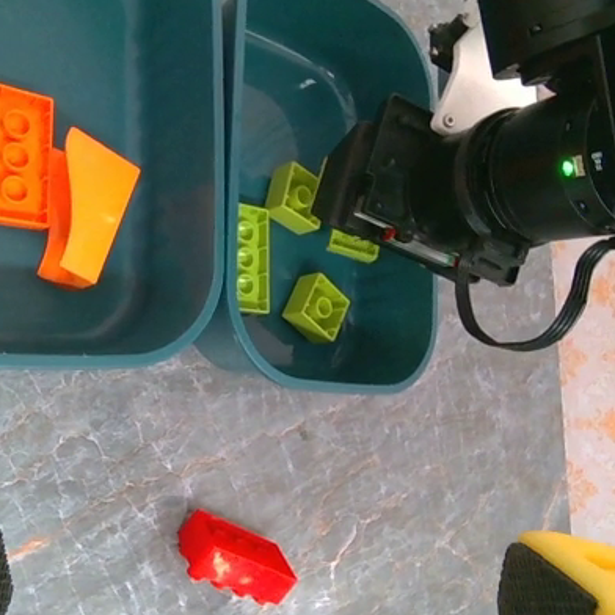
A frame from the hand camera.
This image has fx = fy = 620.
- TCP to the orange legos @ 16,154 along tool axis (centimeters): 22.6
- the orange legos @ 16,154 sideways correction (centimeters; positive means left): 11.3
